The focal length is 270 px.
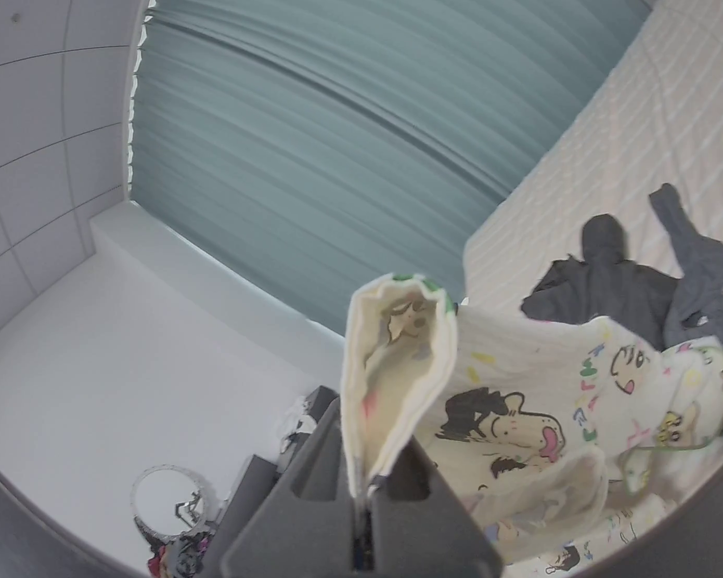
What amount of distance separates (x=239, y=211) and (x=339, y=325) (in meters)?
1.160

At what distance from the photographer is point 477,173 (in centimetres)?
120.8

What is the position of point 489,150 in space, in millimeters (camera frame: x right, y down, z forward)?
(640, -665, 1140)

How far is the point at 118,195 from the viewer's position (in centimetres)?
178.8

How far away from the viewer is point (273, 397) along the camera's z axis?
2015 millimetres

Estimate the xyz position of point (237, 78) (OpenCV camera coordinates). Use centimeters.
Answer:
(-69.7, -116.2, 114.1)

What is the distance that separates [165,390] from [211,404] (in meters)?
0.365

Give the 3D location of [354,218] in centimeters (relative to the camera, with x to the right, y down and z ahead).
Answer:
(-3.7, -41.9, 156.6)

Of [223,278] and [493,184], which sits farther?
[223,278]

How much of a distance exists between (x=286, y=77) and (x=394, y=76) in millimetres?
565

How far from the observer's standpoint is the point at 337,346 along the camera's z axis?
219.1 cm

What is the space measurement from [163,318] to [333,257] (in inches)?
59.50

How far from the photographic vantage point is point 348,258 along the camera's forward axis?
1757mm

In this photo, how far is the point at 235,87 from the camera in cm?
117.2

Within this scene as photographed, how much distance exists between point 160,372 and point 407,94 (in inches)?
95.39

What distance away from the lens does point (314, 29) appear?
926 mm

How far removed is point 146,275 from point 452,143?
7.619 ft

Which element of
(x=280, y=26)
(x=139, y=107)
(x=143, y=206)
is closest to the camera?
(x=280, y=26)

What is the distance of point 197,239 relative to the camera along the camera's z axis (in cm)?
200.1

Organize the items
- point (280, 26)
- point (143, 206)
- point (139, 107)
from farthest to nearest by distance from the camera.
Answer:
point (143, 206) → point (139, 107) → point (280, 26)

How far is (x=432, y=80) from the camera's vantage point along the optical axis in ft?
3.280

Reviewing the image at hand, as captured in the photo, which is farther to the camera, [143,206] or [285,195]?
[143,206]

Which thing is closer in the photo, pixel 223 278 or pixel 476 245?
pixel 476 245
